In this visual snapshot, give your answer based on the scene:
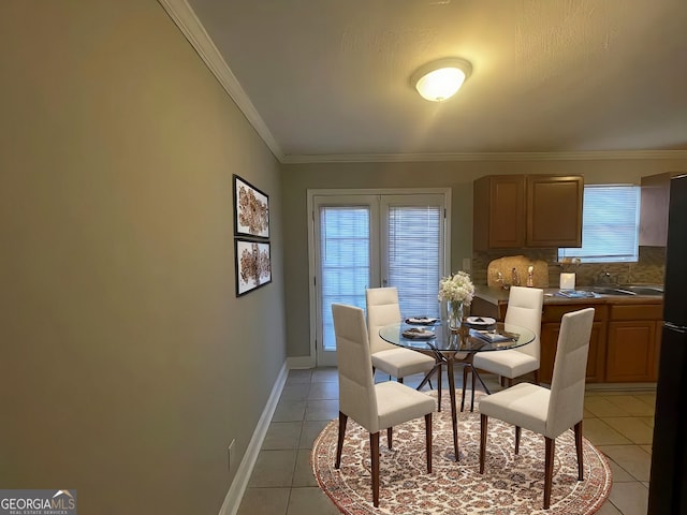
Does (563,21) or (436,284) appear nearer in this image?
(563,21)

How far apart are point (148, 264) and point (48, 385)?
50 centimetres

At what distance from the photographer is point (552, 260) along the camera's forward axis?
12.9 feet

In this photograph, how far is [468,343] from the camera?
2.25 metres

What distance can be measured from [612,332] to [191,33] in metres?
4.10

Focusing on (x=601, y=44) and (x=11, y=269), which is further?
(x=601, y=44)

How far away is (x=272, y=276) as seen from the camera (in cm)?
320

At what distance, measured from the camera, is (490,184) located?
11.6 ft

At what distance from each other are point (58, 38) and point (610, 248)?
4.94 meters

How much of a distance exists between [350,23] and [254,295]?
6.12 feet

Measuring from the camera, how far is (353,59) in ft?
5.95

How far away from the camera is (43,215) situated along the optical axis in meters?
0.74

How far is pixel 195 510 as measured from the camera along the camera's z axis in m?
1.45

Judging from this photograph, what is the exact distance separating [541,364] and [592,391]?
624 millimetres

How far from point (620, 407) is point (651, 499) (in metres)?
2.33

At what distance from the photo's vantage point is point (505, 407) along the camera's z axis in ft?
6.57

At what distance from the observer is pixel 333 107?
246cm

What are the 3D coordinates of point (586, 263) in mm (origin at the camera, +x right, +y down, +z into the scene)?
(2860, 69, 3924)

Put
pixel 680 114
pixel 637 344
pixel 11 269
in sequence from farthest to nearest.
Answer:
pixel 637 344 → pixel 680 114 → pixel 11 269

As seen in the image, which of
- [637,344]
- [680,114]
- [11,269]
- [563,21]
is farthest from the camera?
[637,344]

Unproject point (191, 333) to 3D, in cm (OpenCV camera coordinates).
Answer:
(-68, 34, 149)

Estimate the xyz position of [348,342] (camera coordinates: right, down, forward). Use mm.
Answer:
(29, 505, 1973)

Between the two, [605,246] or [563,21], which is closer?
[563,21]
